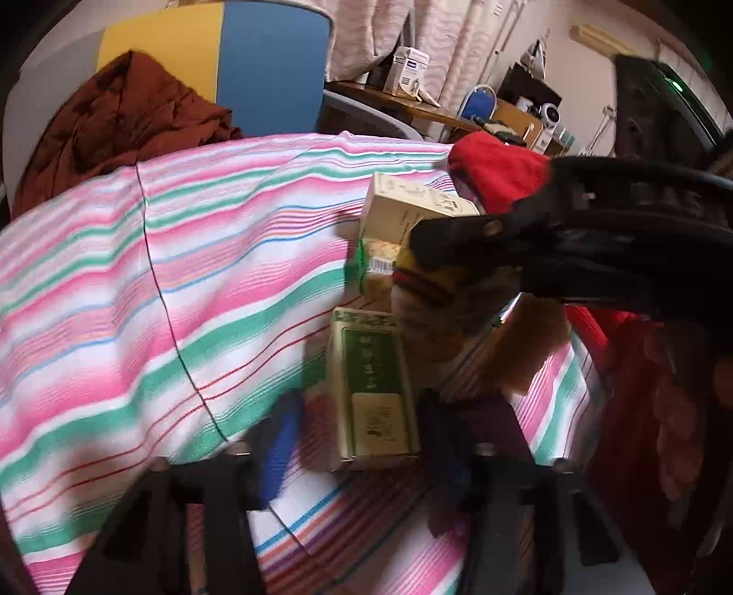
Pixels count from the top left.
Is the spot at pixel (500, 257) farther from the camera than the spot at pixel (363, 268), or is it the other way around?
A) the spot at pixel (500, 257)
B) the spot at pixel (363, 268)
B
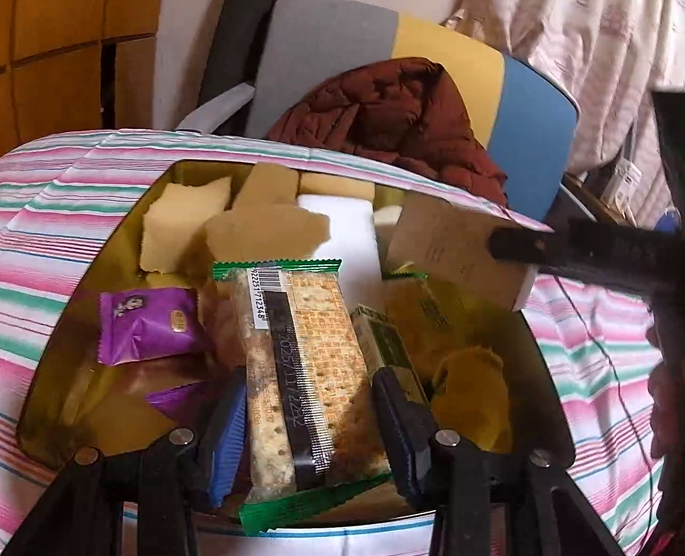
Is the spot at pixel (180, 466) farther from the camera than the spot at pixel (266, 497), or is it the other way around?
A) the spot at pixel (266, 497)
B) the spot at pixel (180, 466)
A
